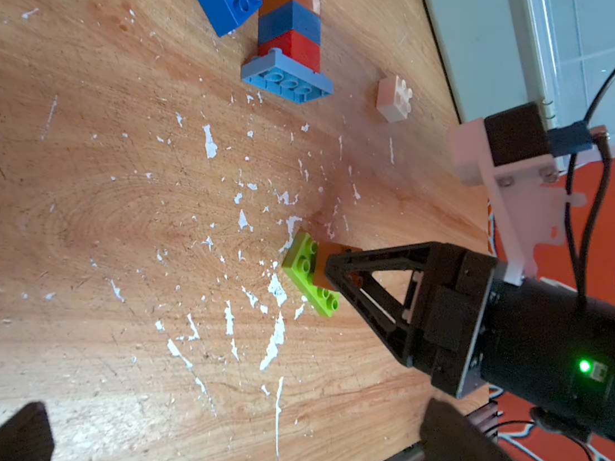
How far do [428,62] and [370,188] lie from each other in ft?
0.76

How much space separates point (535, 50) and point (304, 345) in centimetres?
41.4

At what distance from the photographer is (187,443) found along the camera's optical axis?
8.31 inches

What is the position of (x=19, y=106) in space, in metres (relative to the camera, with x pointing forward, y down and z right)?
(0.137, -0.050, -0.123)

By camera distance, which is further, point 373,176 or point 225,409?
point 373,176

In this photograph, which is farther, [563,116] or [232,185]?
[563,116]

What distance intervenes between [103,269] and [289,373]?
16.4 cm

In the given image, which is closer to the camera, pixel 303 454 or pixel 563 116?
pixel 303 454

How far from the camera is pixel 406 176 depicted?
1.500 feet

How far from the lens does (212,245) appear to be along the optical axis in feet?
0.74

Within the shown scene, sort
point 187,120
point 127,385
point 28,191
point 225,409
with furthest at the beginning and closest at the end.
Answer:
1. point 225,409
2. point 187,120
3. point 127,385
4. point 28,191

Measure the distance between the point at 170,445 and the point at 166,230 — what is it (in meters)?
0.11

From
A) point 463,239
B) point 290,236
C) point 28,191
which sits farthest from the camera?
point 463,239

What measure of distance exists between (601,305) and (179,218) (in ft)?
0.73

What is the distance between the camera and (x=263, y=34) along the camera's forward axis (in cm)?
25.5

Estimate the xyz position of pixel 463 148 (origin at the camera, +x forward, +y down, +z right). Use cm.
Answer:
(25.4, -4.9, 9.3)

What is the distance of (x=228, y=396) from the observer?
23.7 centimetres

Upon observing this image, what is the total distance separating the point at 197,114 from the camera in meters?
0.22

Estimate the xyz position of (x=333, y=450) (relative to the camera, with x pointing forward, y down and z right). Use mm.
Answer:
(332, 170, 17)

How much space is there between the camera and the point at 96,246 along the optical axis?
0.546 ft

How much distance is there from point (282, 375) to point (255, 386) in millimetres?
28

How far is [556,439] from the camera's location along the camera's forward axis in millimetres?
690

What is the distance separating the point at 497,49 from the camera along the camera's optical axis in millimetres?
490
